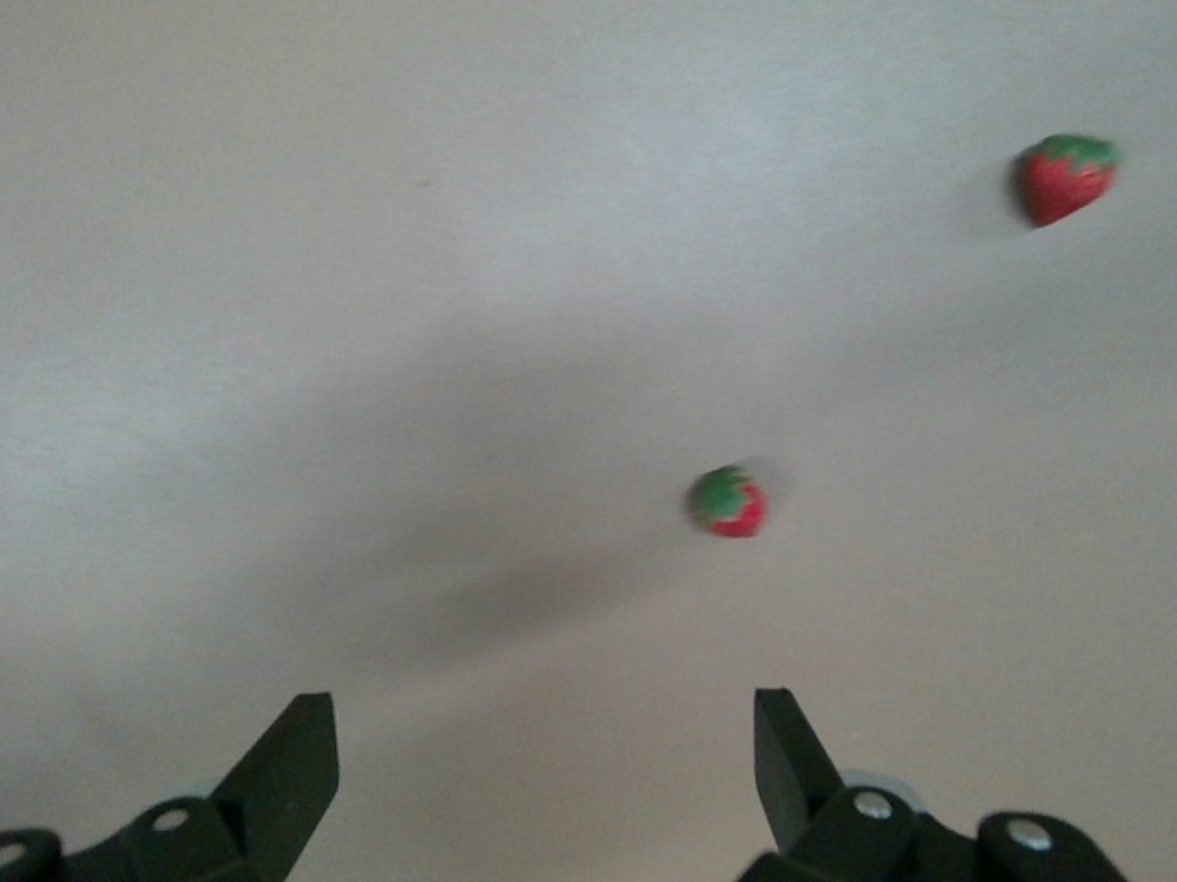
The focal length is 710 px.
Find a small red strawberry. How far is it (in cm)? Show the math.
Position in the image: (1069, 169)
Edge pixels: (1048, 137), (1085, 205)
Apparent size = √((1085 - 1048)² + (205 - 137)²) = 77 px
True size ≈ 3.3 cm
Depth = focal length · true size / apparent size = 710 · 3.3 / 77 = 30.4 cm
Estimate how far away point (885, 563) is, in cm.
35.6
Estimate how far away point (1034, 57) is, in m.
0.30
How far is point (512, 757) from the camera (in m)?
0.39
